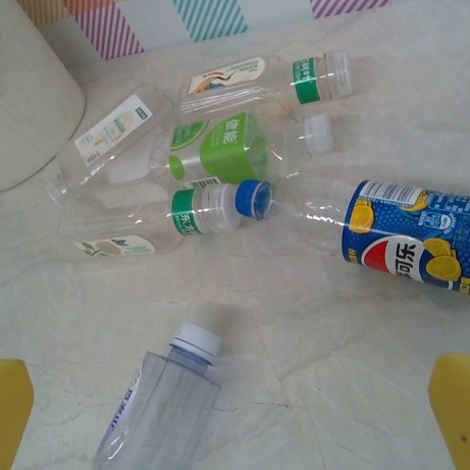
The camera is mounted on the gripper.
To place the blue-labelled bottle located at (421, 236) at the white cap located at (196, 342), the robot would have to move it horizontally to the left in the image.
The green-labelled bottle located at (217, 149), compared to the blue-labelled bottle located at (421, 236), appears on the left side in the image.
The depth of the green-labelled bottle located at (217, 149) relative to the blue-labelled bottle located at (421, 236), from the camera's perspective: farther.
